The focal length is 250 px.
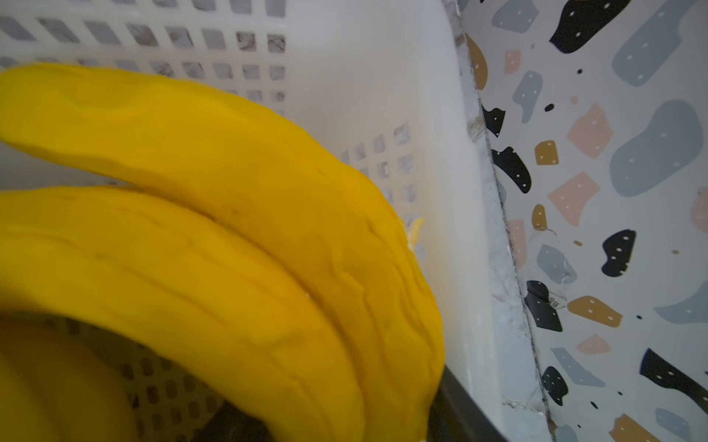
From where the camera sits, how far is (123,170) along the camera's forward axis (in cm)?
6.0

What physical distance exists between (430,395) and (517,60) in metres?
0.273

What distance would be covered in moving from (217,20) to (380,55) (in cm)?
5.4

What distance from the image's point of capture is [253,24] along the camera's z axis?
83 millimetres

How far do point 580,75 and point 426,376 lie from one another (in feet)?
0.798

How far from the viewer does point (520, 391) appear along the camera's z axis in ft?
0.783

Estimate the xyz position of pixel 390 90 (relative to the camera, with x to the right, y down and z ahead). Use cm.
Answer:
(1.5, -4.3, 8.9)

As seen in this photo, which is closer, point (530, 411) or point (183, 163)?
point (183, 163)

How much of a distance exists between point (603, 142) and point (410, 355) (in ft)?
0.765

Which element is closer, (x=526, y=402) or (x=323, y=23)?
(x=323, y=23)

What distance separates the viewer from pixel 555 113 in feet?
0.697

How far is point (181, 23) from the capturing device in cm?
7.7

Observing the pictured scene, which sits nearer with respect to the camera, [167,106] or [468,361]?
[167,106]

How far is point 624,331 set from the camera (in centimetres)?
21.6

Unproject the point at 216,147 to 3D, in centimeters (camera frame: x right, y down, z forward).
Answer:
(-3.4, -1.7, 6.3)

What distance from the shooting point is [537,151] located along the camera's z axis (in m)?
0.236

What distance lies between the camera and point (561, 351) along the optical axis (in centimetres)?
27.5

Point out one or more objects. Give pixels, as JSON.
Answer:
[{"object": "bananas", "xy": [230, 229]}]
